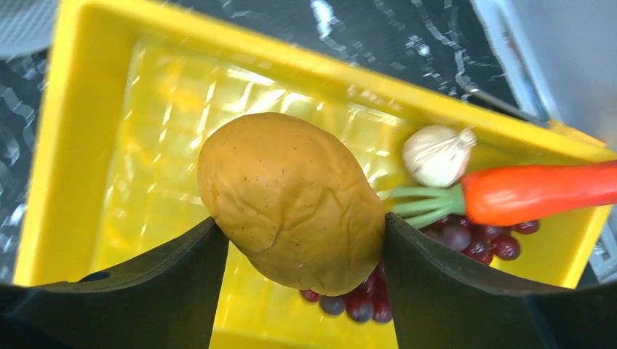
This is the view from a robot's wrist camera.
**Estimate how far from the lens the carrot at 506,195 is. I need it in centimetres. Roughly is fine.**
21cm

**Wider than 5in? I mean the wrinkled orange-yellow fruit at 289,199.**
no

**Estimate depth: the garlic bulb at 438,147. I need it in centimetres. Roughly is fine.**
22cm

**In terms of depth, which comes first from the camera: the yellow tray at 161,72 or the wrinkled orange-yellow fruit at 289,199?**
the wrinkled orange-yellow fruit

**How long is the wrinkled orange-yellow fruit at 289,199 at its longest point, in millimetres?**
87mm

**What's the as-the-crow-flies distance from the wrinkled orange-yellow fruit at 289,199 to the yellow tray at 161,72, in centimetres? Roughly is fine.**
18cm

